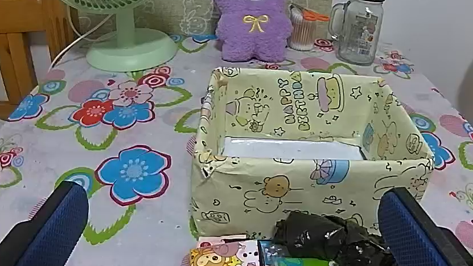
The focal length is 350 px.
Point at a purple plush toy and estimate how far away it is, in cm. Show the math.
Position in the image: (255, 27)
Edges: (220, 9), (286, 5)
Size in pixels = sqrt((286 - 220)**2 + (9 - 5)**2) = 66 px
Real size ~ 12.4 cm
Depth = focal length * real size / size in pixels = 350 * 12.4 / 66 = 65.8 cm
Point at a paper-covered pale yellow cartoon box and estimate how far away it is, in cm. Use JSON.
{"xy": [235, 193], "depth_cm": 25.7}
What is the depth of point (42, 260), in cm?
7.3
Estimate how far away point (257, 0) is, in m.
0.62
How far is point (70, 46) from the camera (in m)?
0.71
